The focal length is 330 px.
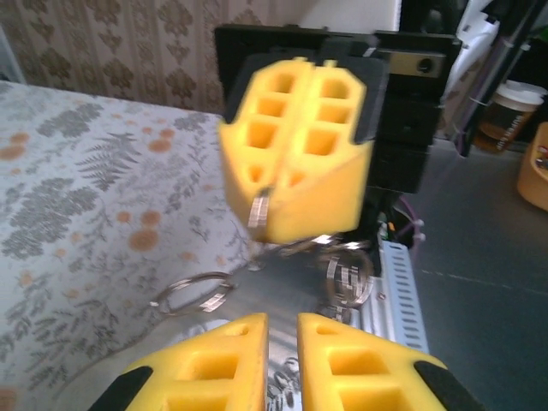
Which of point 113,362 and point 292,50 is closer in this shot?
point 292,50

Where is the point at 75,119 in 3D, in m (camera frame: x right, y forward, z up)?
(-0.390, 0.640, 0.168)

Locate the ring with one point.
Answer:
[259, 210]

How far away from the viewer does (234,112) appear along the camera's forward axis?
11.2 centimetres

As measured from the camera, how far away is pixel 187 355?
0.070m

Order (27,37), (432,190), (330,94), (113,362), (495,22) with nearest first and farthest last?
(330,94) → (113,362) → (495,22) → (432,190) → (27,37)

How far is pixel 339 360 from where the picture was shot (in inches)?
2.81

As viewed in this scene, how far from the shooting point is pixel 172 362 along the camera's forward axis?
6.6 centimetres

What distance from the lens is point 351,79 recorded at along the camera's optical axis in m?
0.114

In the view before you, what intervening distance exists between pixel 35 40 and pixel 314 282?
0.769 m

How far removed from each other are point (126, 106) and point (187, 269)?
0.429 metres

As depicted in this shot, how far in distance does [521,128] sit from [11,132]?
100.1cm

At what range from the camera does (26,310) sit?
381 millimetres

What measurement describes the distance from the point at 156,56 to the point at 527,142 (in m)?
0.848

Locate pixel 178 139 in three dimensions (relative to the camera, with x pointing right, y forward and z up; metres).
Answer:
(-0.188, 0.636, 0.128)

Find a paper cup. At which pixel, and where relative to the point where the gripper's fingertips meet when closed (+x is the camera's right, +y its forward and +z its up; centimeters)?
[505, 116], offset (46.2, 57.6, 21.7)

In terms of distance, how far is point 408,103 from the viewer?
14.3 centimetres

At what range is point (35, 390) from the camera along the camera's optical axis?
329mm

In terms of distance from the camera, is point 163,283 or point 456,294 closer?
point 163,283
